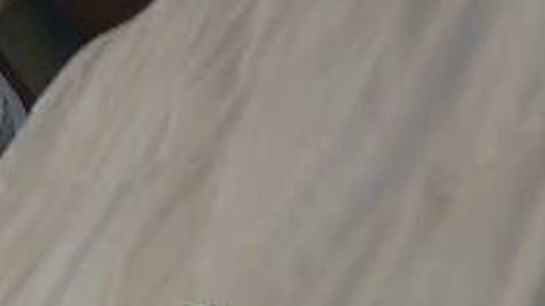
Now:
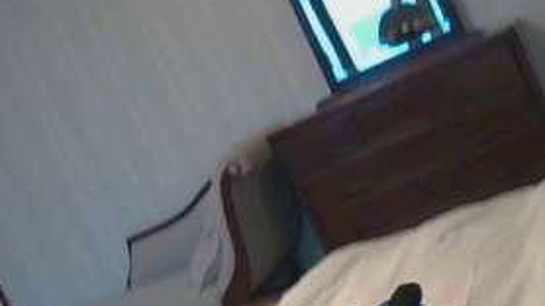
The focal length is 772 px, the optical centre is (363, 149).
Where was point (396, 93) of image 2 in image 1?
out of view
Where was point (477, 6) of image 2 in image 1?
out of view
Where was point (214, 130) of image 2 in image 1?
out of view
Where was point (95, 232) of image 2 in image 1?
out of view
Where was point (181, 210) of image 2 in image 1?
out of view
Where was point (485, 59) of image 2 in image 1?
out of view
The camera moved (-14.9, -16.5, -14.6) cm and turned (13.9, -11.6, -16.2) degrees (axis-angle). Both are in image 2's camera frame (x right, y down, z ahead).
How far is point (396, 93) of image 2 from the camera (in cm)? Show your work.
In image 1: out of view, so can't triangulate
Estimated depth ≈ 319.3 cm
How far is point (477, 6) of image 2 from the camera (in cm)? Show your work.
In image 1: out of view, so can't triangulate
Estimated depth ≈ 354.1 cm
